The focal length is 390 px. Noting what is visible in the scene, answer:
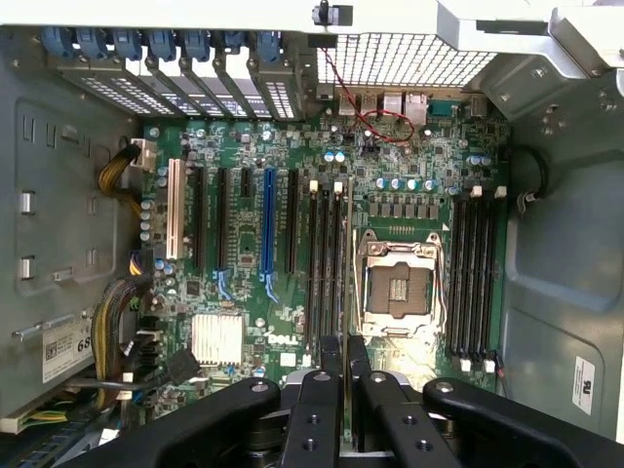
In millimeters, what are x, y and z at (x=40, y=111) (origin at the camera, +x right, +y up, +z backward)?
(-162, 76, -226)

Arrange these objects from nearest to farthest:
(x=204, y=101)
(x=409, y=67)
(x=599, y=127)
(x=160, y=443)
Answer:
(x=160, y=443) < (x=599, y=127) < (x=409, y=67) < (x=204, y=101)

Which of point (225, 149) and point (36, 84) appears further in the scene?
point (225, 149)

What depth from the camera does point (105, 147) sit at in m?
0.296

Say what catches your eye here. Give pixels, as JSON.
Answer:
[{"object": "ram", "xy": [349, 253]}]

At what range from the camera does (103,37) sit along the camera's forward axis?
0.706ft

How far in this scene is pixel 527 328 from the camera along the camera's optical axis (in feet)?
0.963

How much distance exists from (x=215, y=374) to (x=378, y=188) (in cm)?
22.0

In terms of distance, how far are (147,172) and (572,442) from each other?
0.343 meters

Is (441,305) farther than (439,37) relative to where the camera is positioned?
Yes

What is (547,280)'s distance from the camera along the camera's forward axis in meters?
0.273

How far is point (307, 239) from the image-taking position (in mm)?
338

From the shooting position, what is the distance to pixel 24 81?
0.700ft

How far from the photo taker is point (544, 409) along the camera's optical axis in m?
0.265

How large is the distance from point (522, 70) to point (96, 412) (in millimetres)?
368

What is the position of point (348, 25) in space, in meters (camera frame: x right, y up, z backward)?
(0.018, 0.102, -0.183)

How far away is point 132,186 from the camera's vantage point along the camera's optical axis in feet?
1.096

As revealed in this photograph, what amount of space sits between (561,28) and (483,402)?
0.192 metres
